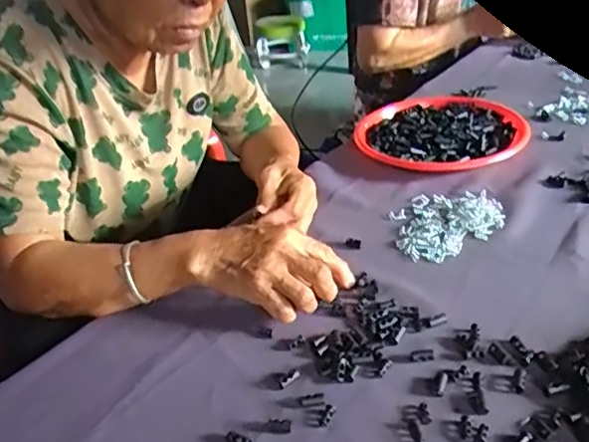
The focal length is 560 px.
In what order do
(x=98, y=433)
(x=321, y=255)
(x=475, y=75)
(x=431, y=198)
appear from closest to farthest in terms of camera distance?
1. (x=98, y=433)
2. (x=321, y=255)
3. (x=431, y=198)
4. (x=475, y=75)

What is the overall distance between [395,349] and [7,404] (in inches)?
13.00

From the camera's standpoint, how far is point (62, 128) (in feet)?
1.958

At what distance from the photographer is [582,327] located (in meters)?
0.478

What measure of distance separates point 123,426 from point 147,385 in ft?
0.137

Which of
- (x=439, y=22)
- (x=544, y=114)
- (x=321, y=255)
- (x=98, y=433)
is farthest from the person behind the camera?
(x=439, y=22)

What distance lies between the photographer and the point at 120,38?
63.8 cm

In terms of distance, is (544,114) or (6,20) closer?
(6,20)

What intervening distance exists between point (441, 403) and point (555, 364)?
0.097 metres

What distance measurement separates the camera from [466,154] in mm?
733

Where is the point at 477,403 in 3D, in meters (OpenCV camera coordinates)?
(0.136, 0.136, 0.420)

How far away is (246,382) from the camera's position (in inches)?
18.45

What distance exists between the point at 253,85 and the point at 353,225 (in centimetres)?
29.8

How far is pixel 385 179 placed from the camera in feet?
2.383

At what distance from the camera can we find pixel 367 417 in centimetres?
42.0

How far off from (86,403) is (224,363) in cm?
11.7

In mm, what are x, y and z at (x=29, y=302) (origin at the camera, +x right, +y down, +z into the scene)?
(-269, 82, 572)

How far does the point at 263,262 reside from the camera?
1.629 ft

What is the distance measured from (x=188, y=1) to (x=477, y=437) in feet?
1.541

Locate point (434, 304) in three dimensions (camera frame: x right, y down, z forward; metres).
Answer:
(0.128, 0.076, 0.517)

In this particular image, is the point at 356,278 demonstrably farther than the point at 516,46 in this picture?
No

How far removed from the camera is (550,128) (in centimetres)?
79.2

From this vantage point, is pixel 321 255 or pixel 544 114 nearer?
pixel 321 255
